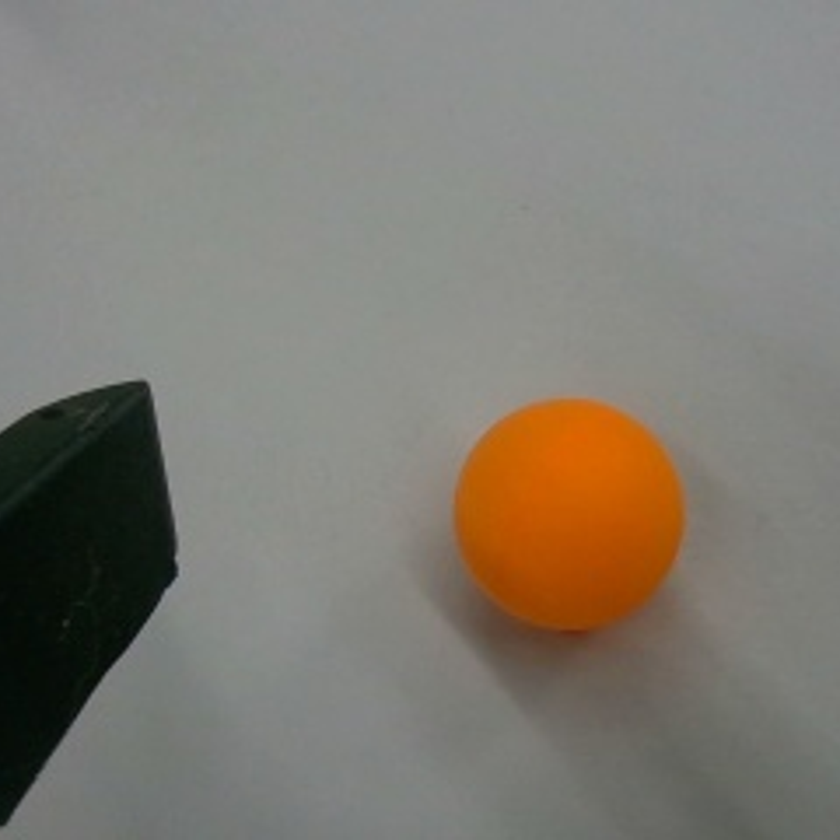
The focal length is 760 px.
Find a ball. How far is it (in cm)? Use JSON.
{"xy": [572, 516], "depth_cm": 12.2}
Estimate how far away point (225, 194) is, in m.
0.216
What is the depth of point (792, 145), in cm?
20.8
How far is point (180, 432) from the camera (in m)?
0.175
